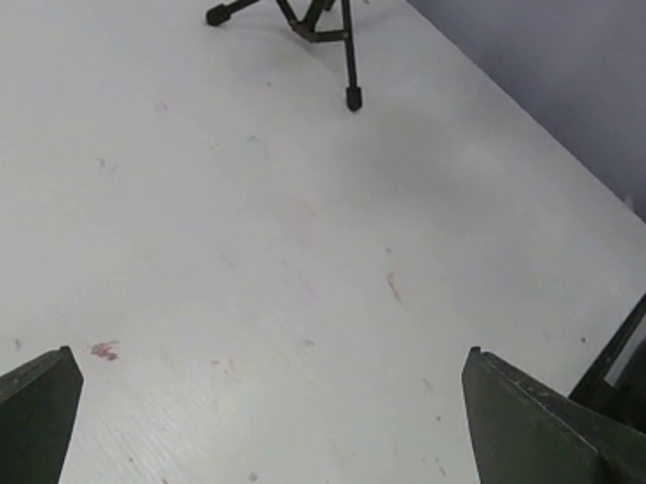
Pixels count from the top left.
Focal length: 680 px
Could you estimate how far the spot at (592,46) is from the camera, in centimeters? No need to be exact. Tell me briefly.
Answer: 76 centimetres from the camera.
Now find how far the spot at (51,148) is from the spot at (554,470). Report lengths in centimeters. No need to be exact. Tell me briefly.
Answer: Approximately 46 centimetres.
From where this photo was taken, how far away is the spot at (23,359), in centimeters? No need to be exact. Tell me briefly.
Answer: Looks like 38 centimetres.
